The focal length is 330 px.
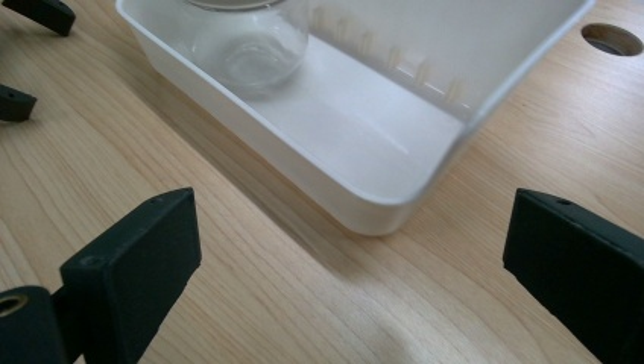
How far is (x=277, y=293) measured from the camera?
0.521 ft

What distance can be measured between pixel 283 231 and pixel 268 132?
0.054 m

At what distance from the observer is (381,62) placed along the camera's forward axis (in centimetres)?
24.7

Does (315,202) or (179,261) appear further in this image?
(315,202)

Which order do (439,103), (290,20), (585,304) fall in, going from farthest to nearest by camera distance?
(439,103), (290,20), (585,304)

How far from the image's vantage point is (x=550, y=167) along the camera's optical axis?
8.20 inches

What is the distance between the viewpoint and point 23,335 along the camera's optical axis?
4.9cm

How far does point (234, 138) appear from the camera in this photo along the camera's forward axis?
21.3 cm

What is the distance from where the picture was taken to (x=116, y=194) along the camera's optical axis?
0.612 feet

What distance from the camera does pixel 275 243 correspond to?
6.82 inches

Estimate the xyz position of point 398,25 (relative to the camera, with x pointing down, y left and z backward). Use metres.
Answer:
(-0.108, -0.053, -0.227)

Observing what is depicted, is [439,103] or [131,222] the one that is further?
[439,103]

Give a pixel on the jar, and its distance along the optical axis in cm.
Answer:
[251,50], 19.6 cm

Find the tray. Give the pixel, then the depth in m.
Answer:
(357, 191), 0.133 m

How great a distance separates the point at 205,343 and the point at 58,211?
11.3 centimetres

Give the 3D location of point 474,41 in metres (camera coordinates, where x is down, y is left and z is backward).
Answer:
(-0.085, -0.093, -0.200)

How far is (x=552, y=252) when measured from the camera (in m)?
0.077

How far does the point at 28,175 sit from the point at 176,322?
5.23 inches

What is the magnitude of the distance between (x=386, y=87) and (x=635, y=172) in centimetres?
16.8
